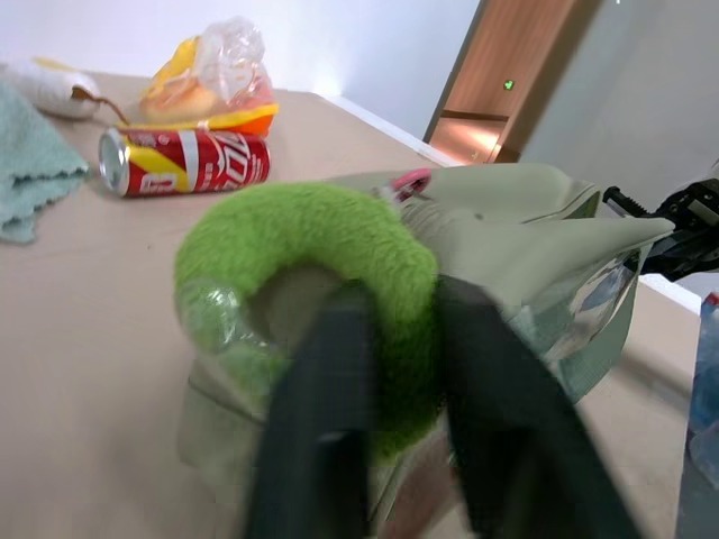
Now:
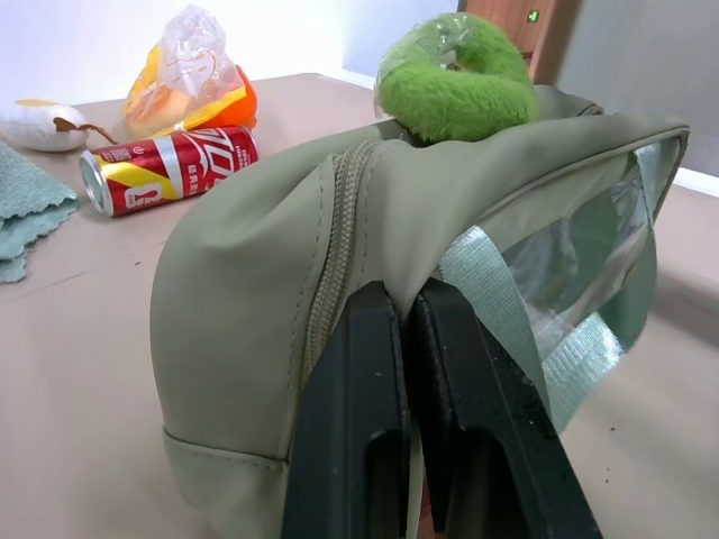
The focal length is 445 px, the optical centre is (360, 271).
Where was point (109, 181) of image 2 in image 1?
[131, 163]
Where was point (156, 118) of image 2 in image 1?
[178, 109]
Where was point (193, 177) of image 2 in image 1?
[208, 176]
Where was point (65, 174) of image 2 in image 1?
[77, 144]
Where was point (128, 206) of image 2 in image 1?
[141, 190]
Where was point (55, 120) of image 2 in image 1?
[74, 88]
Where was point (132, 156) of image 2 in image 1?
[156, 144]
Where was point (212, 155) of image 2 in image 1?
[230, 159]
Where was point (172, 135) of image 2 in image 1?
[196, 131]
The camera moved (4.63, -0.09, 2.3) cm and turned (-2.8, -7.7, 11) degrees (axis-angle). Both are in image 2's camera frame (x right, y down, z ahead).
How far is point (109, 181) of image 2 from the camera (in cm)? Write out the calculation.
In image 1: (131, 163)
Lens distortion: small
Without the rotation = (131, 163) rotated by (2.8, 7.7, -11) degrees = (183, 185)
Disparity in x = 183 - 109 = 74 px
Pixels from centre = 183 - 360 = -177 px
Depth = (focal length * move right - pixels from centre * move ahead) / disparity = (445 * 4.63 - (-177) * 2.3) / 74 = (2060.35 - (-407.1)) / 74 = 2467.45 / 74 = 33.3 cm
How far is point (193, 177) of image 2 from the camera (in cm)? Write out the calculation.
In image 1: (208, 176)
Lens distortion: small
Without the rotation = (208, 176) rotated by (2.8, 7.7, -11) degrees = (254, 182)
Disparity in x = 254 - 193 = 61 px
Pixels from centre = 254 - 360 = -106 px
Depth = (focal length * move right - pixels from centre * move ahead) / disparity = (445 * 4.63 - (-106) * 2.3) / 61 = (2060.35 - (-243.8)) / 61 = 2304.15 / 61 = 37.8 cm
